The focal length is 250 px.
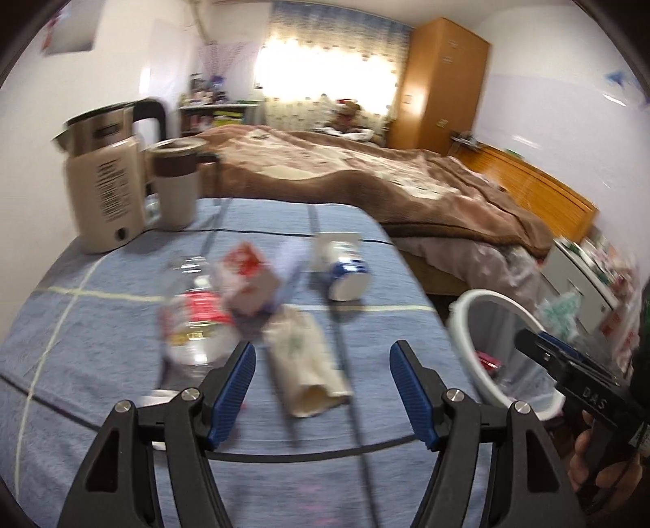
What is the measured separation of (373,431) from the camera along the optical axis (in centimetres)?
17.3

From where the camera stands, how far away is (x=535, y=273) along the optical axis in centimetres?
71.3

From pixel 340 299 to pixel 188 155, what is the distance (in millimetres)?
290

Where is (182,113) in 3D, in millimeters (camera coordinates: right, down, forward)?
(-1336, -1605, 1738)

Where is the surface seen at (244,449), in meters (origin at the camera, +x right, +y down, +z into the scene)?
(-0.056, 0.122, 0.145)

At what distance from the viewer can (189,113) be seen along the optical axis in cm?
178.0

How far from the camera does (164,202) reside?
0.316m

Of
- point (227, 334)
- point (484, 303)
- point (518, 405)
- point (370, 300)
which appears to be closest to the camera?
point (518, 405)

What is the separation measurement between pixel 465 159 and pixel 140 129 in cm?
258.8

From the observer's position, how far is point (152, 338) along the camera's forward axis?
0.197m

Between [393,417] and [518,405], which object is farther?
[393,417]

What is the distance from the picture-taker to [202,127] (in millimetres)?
1902

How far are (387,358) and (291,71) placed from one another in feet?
9.264

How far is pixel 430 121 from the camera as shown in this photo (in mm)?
1659

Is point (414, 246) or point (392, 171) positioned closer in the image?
point (414, 246)

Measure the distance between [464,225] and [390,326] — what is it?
2.003 feet

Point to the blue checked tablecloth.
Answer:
(102, 366)

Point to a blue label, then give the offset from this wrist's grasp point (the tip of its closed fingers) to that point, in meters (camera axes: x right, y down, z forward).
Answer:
(345, 268), offset (0.026, -0.047, 0.129)

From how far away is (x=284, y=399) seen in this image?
18.5 centimetres
